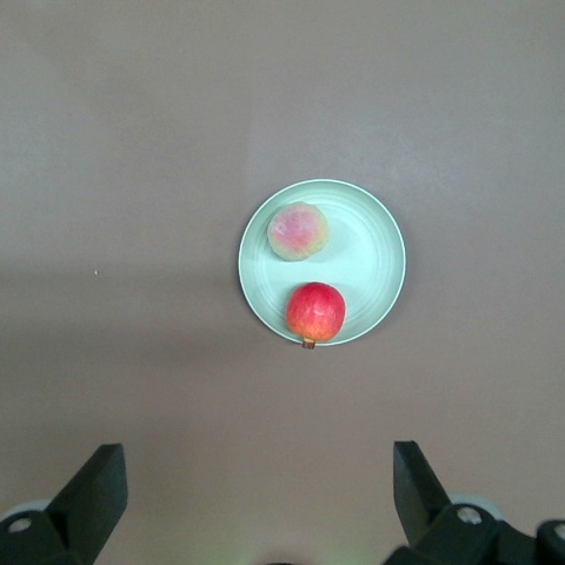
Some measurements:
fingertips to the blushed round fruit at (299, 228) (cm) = 41.9
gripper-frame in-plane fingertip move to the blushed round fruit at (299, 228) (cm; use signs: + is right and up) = 2.6, 8.1
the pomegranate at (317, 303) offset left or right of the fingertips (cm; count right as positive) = 4.9
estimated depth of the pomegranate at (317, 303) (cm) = 57.4
